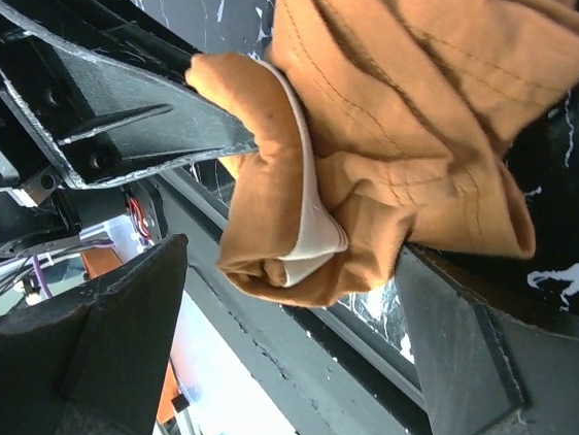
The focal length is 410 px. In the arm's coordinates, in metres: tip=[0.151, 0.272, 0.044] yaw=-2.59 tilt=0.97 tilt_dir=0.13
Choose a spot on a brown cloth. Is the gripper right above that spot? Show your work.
Brown cloth: pixel (419, 53)
Going straight down, the gripper lands at: (287, 248)
Offset right in the image ≈ 0.036 m
Offset up in the image ≈ 0.073 m
Image right, in the arm's axes = (cos(yaw), sin(yaw)) = (cos(-2.59), sin(-2.59)) = (-0.852, -0.524)
Image up, in the arm's axes = (-sin(yaw), cos(yaw)) = (0.524, -0.852)
Move = offset right × image right + offset up × image up = 0.036 × (-0.852, -0.524) + 0.073 × (0.524, -0.852) = (0.008, -0.081) m
Goal = tip + move = (0.151, 0.272) + (0.008, -0.081) = (0.159, 0.191) m
Distance to move = √(0.008² + (-0.081)²) = 0.081 m
Lined up (within 0.02 m)? 0.081 ≥ 0.02, so no
